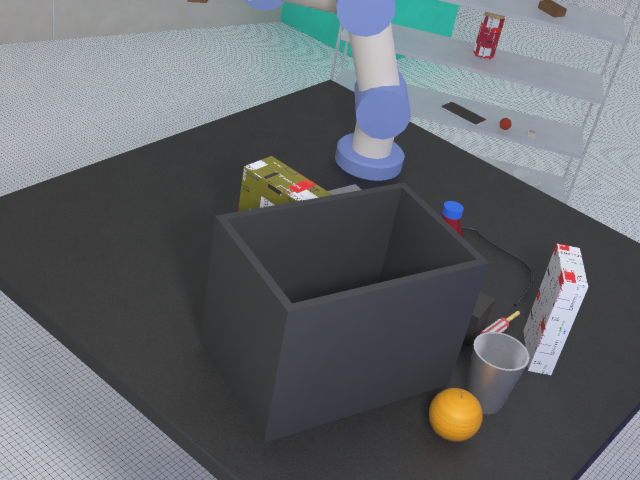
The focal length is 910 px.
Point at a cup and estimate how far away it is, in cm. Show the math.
Pixel: (490, 377)
Edges: (474, 396), (510, 336)
Apparent size = sqrt((510 - 474)^2 + (396 - 336)^2) = 70 px
Real size ≈ 9.9 cm
Depth = focal length * real size / apparent size = 910 * 9.9 / 70 = 128.7 cm
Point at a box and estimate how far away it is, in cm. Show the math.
Pixel: (555, 308)
Edges: (531, 371), (578, 248)
Apparent size = sqrt((578 - 531)^2 + (371 - 248)^2) = 132 px
Real size ≈ 19.6 cm
Depth = focal length * real size / apparent size = 910 * 19.6 / 132 = 135.1 cm
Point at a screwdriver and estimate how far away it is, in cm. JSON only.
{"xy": [500, 324], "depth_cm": 141.4}
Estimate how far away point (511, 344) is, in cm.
127.3
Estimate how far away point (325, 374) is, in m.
1.15
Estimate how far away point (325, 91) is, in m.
2.03
